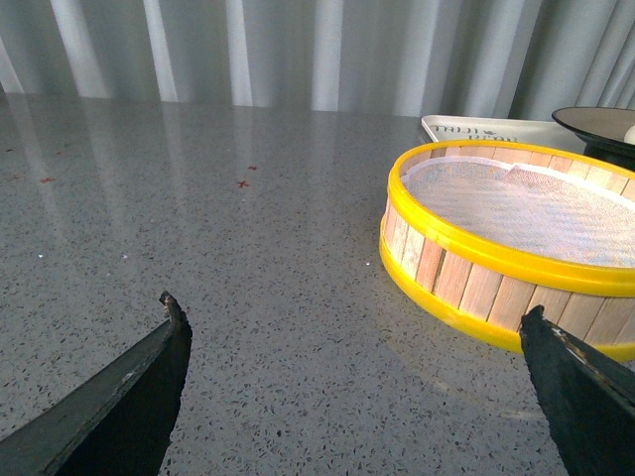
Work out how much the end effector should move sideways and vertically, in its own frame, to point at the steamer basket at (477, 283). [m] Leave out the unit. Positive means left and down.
[-0.087, 0.069]

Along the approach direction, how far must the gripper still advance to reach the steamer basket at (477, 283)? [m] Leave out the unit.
0.116

